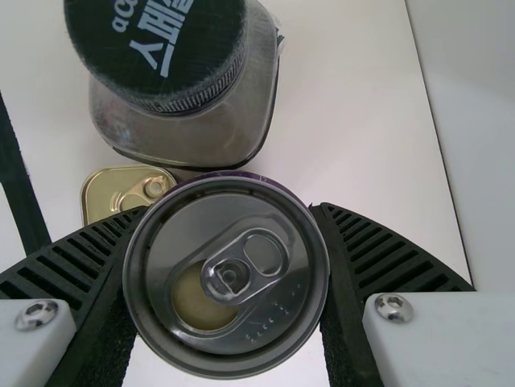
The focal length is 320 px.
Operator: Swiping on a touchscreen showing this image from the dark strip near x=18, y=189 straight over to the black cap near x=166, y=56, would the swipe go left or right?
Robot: right
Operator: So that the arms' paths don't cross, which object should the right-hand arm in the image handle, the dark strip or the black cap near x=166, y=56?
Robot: the black cap
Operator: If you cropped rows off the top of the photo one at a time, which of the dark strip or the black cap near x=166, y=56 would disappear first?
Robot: the black cap
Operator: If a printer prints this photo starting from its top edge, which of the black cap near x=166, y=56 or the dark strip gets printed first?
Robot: the black cap
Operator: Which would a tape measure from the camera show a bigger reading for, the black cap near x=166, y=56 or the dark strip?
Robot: the dark strip
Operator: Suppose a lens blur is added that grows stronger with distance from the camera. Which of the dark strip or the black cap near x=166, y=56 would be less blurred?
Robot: the black cap
